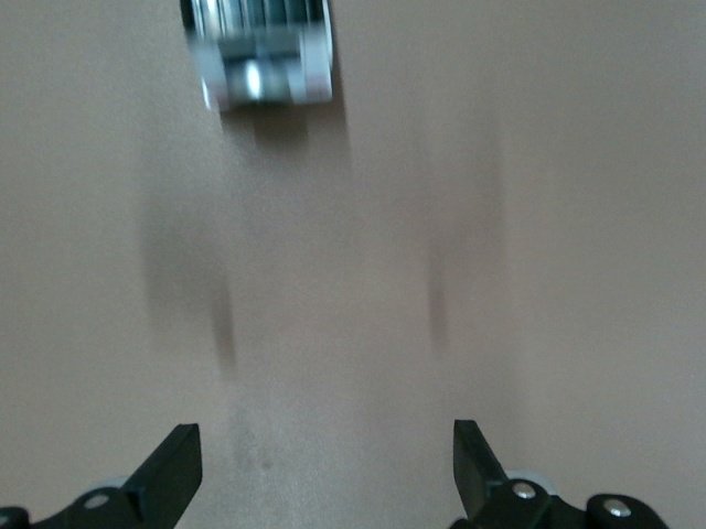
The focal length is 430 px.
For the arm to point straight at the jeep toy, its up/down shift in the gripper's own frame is 13.7 cm up.
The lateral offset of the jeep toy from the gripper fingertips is 2.1 cm to the left.
